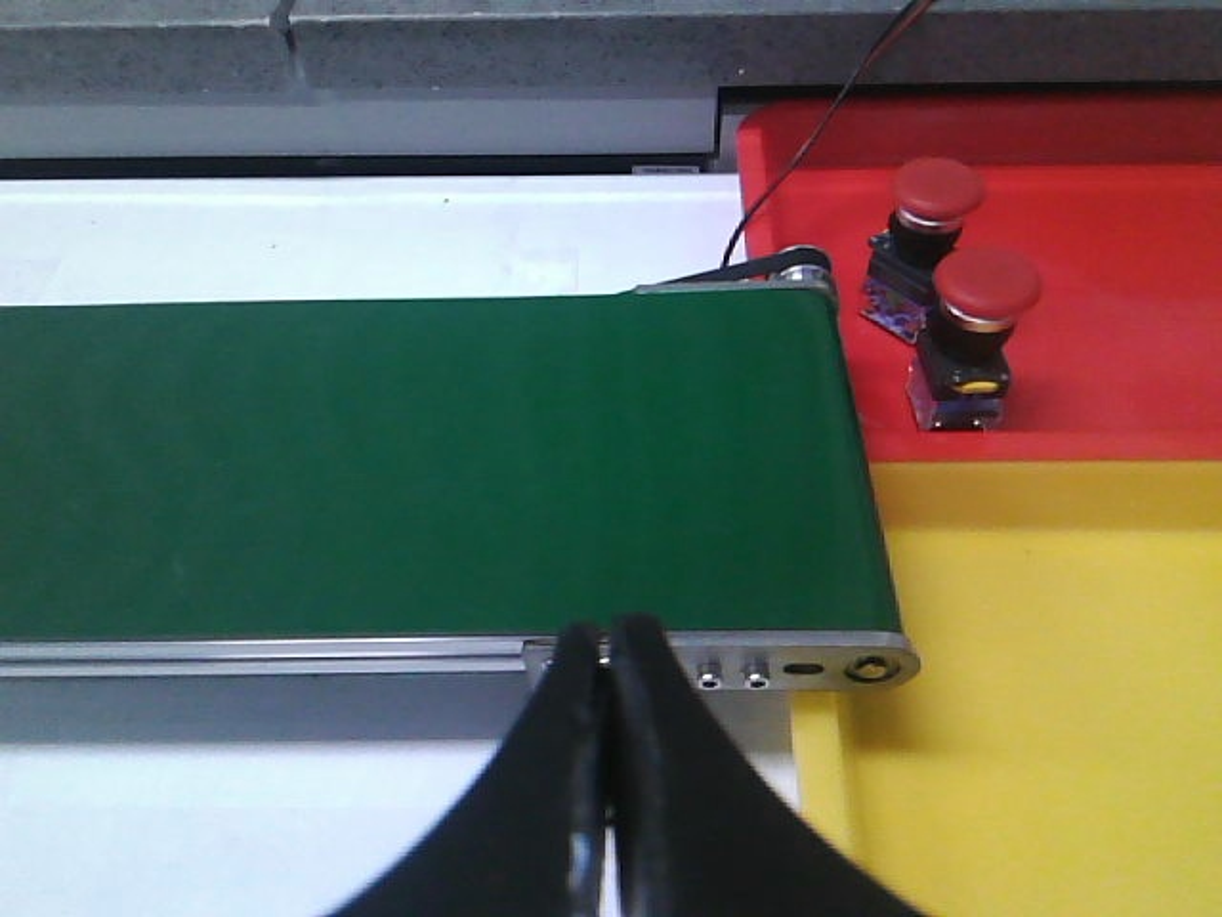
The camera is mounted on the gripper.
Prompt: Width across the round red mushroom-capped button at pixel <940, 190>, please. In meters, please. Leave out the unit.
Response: 0.036

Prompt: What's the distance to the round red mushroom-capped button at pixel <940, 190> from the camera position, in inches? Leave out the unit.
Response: 15.4

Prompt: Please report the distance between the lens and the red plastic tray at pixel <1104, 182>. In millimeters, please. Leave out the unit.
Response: 514

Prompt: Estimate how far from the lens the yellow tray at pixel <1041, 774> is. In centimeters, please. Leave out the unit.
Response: 30.7

